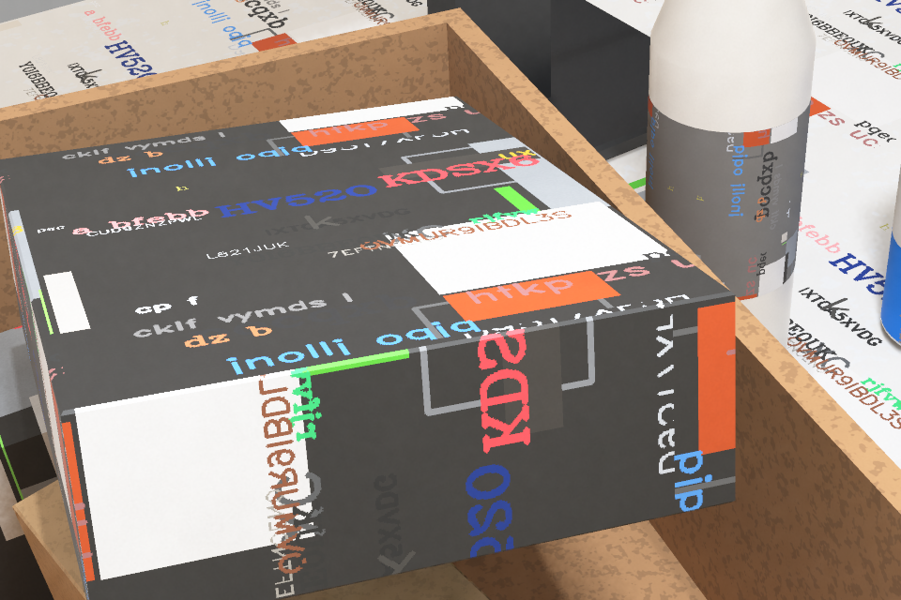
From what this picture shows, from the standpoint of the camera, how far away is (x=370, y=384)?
15.10 inches

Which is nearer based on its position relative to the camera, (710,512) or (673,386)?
(673,386)

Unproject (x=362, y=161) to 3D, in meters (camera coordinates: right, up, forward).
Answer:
(-0.027, 0.043, 0.527)

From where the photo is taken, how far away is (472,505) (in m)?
0.403

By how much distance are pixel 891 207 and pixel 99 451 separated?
0.502 m

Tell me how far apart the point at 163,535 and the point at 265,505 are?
0.077 feet

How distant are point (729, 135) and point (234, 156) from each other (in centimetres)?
18.4

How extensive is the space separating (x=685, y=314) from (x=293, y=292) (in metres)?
0.097

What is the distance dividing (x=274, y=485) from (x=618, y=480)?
85mm

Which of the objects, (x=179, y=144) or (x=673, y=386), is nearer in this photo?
(x=673, y=386)

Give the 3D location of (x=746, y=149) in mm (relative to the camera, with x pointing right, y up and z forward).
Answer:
(107, 55, 615)

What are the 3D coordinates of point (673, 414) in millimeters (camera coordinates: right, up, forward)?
(54, -28, 412)

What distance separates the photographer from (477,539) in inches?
15.99

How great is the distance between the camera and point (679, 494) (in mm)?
420

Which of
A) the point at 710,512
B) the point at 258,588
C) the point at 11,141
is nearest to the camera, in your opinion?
the point at 258,588

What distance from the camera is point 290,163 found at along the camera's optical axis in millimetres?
529

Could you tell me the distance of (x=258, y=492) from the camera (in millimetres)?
384

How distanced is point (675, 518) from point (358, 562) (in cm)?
21.3

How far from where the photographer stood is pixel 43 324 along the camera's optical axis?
1.352 feet

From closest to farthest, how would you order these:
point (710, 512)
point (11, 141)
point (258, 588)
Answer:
point (258, 588), point (710, 512), point (11, 141)

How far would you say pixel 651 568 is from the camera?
0.591 m

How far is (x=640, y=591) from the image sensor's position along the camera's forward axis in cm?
58.3
